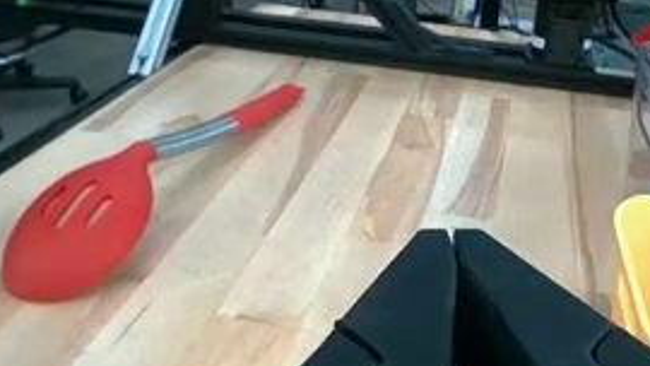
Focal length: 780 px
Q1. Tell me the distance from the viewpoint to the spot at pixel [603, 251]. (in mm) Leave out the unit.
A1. 469

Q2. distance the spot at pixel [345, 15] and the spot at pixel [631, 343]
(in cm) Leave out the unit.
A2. 85.0

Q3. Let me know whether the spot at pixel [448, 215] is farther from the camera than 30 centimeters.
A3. yep

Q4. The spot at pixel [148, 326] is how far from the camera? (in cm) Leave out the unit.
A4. 39.7

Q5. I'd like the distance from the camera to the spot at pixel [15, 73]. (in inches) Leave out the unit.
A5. 121.3

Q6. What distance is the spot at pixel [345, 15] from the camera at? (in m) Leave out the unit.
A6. 0.895

